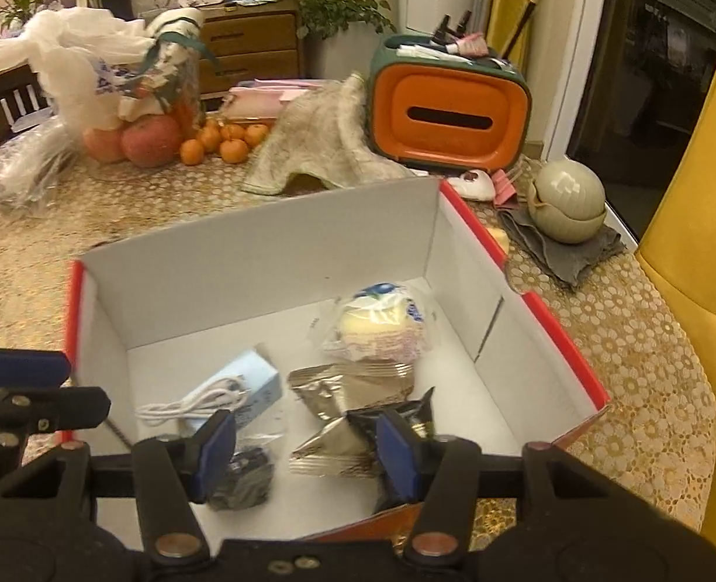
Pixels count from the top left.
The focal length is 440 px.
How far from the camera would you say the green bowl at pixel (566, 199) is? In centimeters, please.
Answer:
41.0
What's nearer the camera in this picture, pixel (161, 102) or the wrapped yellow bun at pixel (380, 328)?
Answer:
wrapped yellow bun at pixel (380, 328)
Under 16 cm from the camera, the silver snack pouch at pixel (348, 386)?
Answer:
No
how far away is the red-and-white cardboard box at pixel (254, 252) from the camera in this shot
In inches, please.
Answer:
12.3
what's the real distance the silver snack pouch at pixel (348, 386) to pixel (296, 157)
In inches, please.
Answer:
13.3
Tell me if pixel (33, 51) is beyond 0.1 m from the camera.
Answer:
Yes
